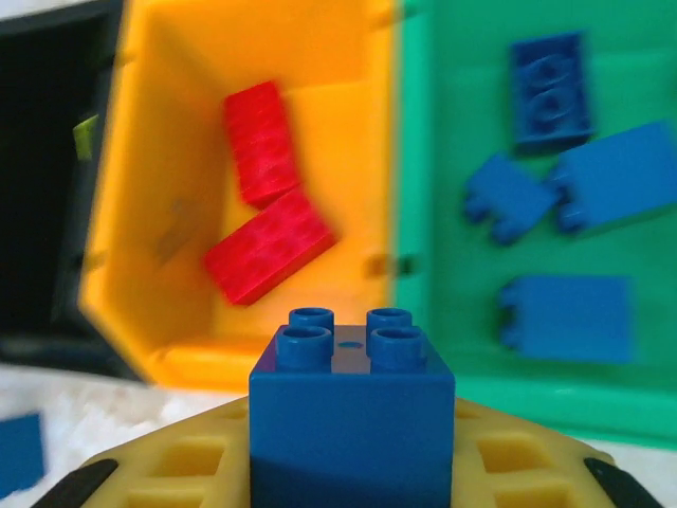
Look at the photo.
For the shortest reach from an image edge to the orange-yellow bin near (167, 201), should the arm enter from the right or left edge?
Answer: Left
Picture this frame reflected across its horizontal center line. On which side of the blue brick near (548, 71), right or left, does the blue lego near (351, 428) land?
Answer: Left
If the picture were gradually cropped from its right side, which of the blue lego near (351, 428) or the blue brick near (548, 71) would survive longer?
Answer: The blue lego
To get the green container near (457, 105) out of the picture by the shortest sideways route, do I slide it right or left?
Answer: Right
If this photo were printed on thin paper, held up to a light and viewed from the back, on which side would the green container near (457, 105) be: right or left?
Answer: Left
